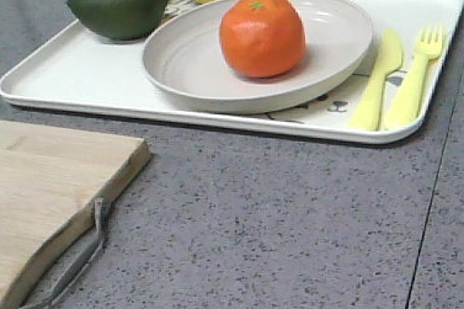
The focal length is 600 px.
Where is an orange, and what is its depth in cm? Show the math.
Pixel: (262, 32)
Edges: (222, 45), (302, 25)
Size in pixels = sqrt((302 - 222)**2 + (45 - 25)**2) = 82 px
Real size ~ 6.7 cm
Depth = focal length * real size / size in pixels = 600 * 6.7 / 82 = 49.0 cm
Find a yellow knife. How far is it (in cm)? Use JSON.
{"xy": [366, 115], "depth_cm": 46.2}
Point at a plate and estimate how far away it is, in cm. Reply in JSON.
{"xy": [186, 65], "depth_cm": 55.4}
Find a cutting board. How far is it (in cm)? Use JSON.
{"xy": [14, 188], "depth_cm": 41.7}
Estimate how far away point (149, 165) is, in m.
0.452
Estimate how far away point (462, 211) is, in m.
0.385
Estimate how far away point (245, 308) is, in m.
0.342
